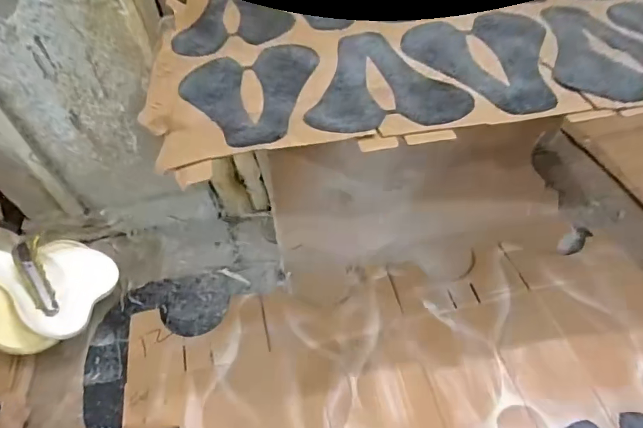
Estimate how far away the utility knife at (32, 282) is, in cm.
66.3
